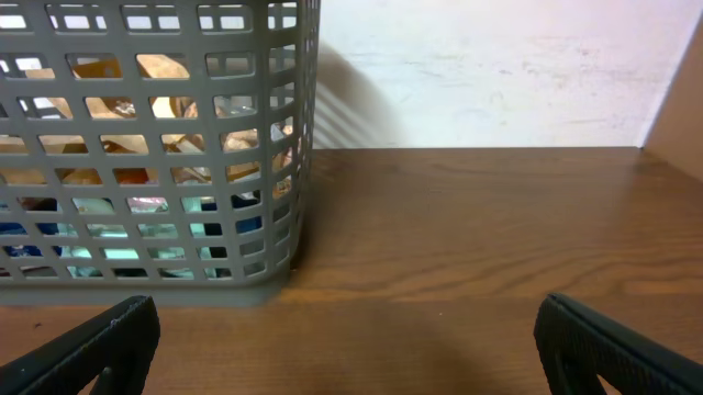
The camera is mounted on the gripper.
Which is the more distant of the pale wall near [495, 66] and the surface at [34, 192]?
The pale wall near [495, 66]
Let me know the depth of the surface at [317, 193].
49.8 cm
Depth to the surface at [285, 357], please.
27.8 cm
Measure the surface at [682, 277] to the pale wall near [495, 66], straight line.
37.2 cm
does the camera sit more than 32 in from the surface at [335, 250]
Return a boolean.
False
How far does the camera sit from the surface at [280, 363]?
27.3 cm
